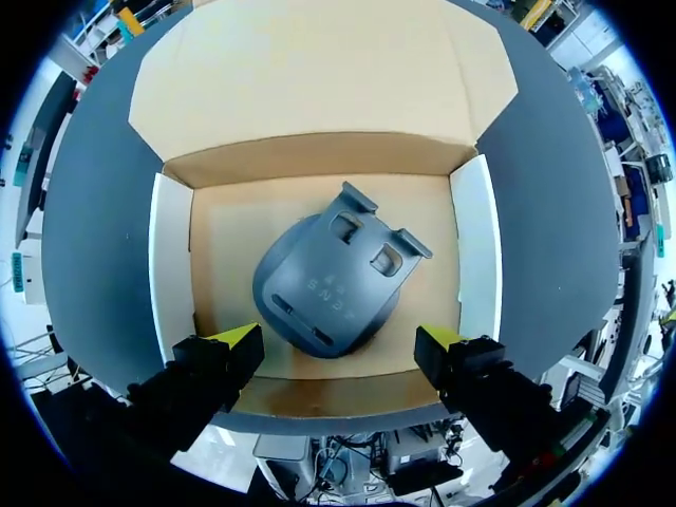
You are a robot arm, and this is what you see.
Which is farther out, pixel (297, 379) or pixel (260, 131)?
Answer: pixel (297, 379)
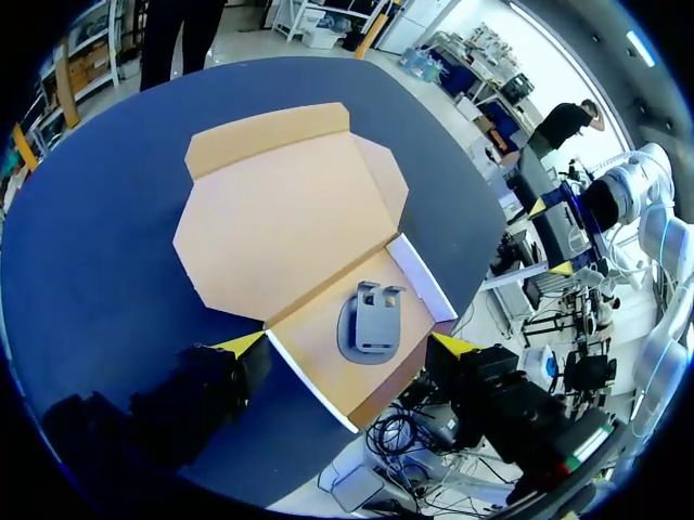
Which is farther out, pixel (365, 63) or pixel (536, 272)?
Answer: pixel (536, 272)
